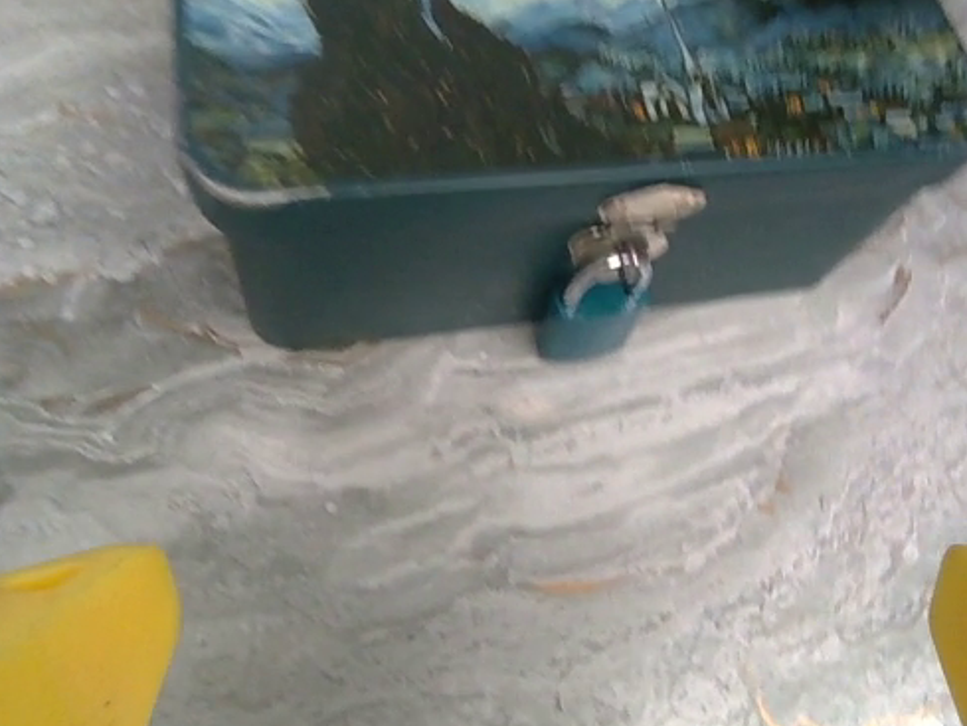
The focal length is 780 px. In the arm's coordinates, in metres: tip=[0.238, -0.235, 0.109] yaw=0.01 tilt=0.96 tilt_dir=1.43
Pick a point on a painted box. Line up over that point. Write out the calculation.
Painted box: at (552, 20)
Going straight down, the gripper lands at: (468, 648)
Gap right in the picture ≈ 0.003 m
Gap up in the picture ≈ 0.113 m
Picture right, in the arm's axes = (cos(yaw), sin(yaw)) = (cos(0.01), sin(0.01)) = (1.000, 0.010)
Picture up, in the arm's axes = (-sin(yaw), cos(yaw)) = (-0.010, 1.000)
Move = gap right × picture right + gap up × picture up = 0.003 × (1.000, 0.010) + 0.113 × (-0.010, 1.000) = (0.002, 0.113) m
Target = tip + move = (0.238, -0.235) + (0.002, 0.113) = (0.240, -0.122) m
Distance to move = √(0.002² + 0.113²) = 0.113 m
Lined up already (within 0.02 m)? 0.113 ≥ 0.02, so no
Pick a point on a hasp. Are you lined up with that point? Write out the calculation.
Hasp: at (645, 210)
Going straight down, the gripper lands at: (468, 648)
Gap right in the picture ≈ 0.026 m
Gap up in the picture ≈ 0.078 m
Picture right, in the arm's axes = (cos(yaw), sin(yaw)) = (cos(0.01), sin(0.01)) = (1.000, 0.010)
Picture up, in the arm's axes = (-sin(yaw), cos(yaw)) = (-0.010, 1.000)
Move = gap right × picture right + gap up × picture up = 0.026 × (1.000, 0.010) + 0.078 × (-0.010, 1.000) = (0.025, 0.078) m
Target = tip + move = (0.238, -0.235) + (0.025, 0.078) = (0.263, -0.157) m
Distance to move = √(0.025² + 0.078²) = 0.082 m
Lined up (within 0.02 m)? 0.082 ≥ 0.02, so no
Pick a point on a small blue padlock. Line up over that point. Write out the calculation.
Small blue padlock: at (596, 315)
Going straight down, the gripper lands at: (468, 648)
Gap right in the picture ≈ 0.024 m
Gap up in the picture ≈ 0.072 m
Picture right, in the arm's axes = (cos(yaw), sin(yaw)) = (cos(0.01), sin(0.01)) = (1.000, 0.010)
Picture up, in the arm's axes = (-sin(yaw), cos(yaw)) = (-0.010, 1.000)
Move = gap right × picture right + gap up × picture up = 0.024 × (1.000, 0.010) + 0.072 × (-0.010, 1.000) = (0.023, 0.072) m
Target = tip + move = (0.238, -0.235) + (0.023, 0.072) = (0.261, -0.163) m
Distance to move = √(0.023² + 0.072²) = 0.076 m
Lined up already (within 0.02 m)? 0.076 ≥ 0.02, so no
